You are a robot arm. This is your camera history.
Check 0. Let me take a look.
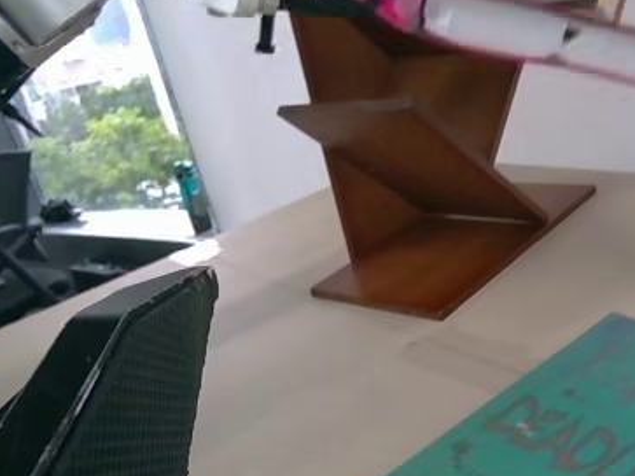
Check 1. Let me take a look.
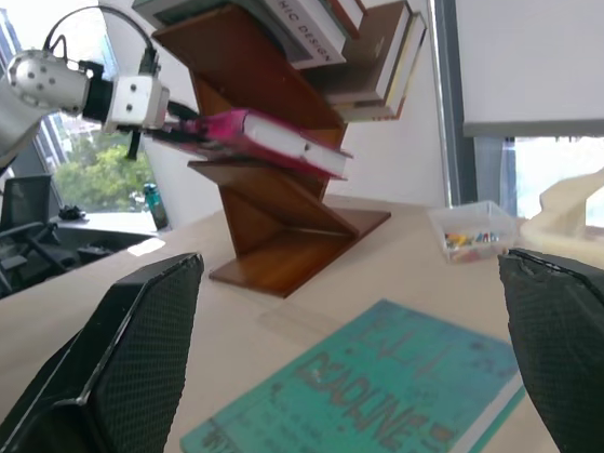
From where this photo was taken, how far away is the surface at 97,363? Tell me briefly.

Approximately 6.2 centimeters.

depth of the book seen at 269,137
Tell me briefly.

47.0 centimeters, roughly.

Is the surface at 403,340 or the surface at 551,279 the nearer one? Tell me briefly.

The surface at 551,279, I think.

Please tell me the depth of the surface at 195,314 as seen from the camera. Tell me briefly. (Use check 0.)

Around 9.8 centimeters.

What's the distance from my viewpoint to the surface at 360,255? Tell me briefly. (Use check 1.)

Close to 60.8 centimeters.

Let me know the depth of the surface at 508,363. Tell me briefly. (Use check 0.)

Maybe 46.0 centimeters.

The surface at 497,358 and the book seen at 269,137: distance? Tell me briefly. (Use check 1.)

Just about 31.1 centimeters.

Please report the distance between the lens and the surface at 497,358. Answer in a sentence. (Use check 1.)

I'd say 33.6 centimeters.

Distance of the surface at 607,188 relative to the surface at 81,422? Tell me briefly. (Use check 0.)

Around 71.9 centimeters.

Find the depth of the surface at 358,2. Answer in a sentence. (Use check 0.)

I'd say 42.7 centimeters.

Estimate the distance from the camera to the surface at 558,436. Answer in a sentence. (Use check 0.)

It's roughly 34.1 centimeters from the lens.

